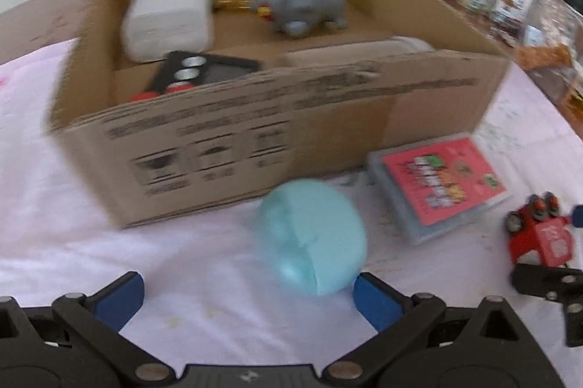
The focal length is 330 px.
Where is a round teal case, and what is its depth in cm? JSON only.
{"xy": [312, 236], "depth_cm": 13.2}
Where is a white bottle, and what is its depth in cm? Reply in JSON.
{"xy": [164, 19], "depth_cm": 19.7}
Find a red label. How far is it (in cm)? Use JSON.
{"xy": [439, 184], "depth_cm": 15.5}
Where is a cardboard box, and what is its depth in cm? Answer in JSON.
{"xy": [296, 113], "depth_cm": 13.3}
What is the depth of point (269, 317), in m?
0.142
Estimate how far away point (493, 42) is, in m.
0.148
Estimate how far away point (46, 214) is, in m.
0.170
